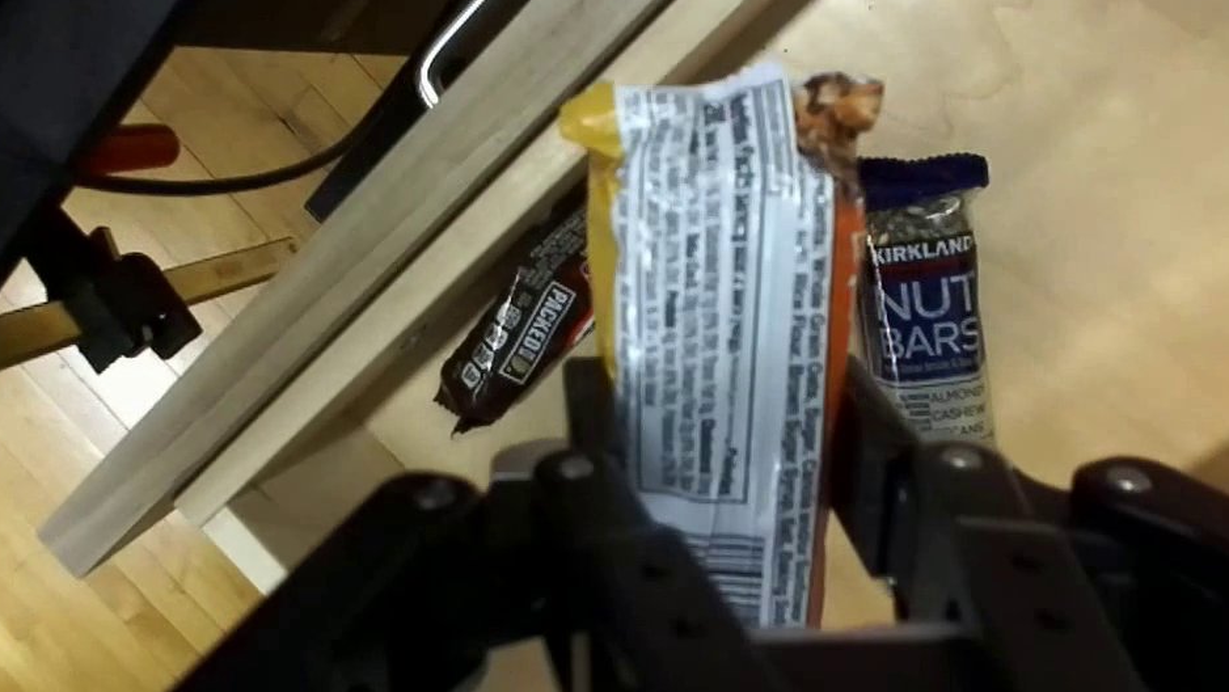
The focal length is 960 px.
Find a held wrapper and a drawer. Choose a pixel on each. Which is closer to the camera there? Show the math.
Held wrapper: at (714, 311), depth ≈ 14.5 cm
Drawer: at (1161, 117), depth ≈ 28.9 cm
Compare the depths: 14.5 < 28.9
Closer: held wrapper
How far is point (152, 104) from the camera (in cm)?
115.6
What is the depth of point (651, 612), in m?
0.089
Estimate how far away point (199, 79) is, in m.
1.135
